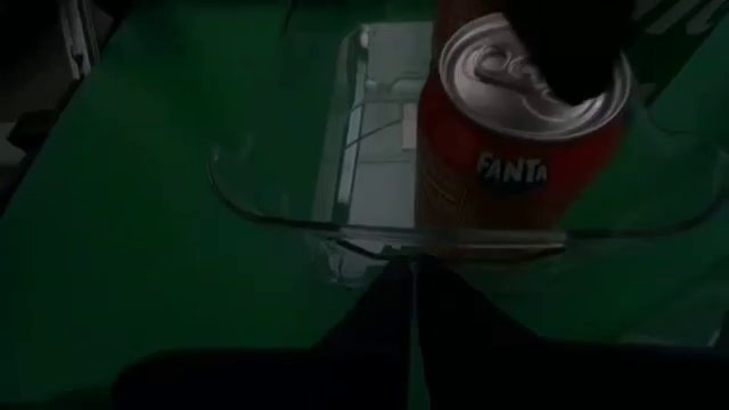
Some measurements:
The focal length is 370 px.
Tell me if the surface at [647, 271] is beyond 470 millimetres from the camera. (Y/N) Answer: N.
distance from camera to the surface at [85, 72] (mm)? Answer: 329 millimetres.
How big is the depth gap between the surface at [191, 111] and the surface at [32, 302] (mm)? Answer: 68 millimetres.
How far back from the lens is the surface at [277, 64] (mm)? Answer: 314 millimetres.
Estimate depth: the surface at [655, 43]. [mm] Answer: 202 millimetres.
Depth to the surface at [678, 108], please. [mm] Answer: 257 millimetres.
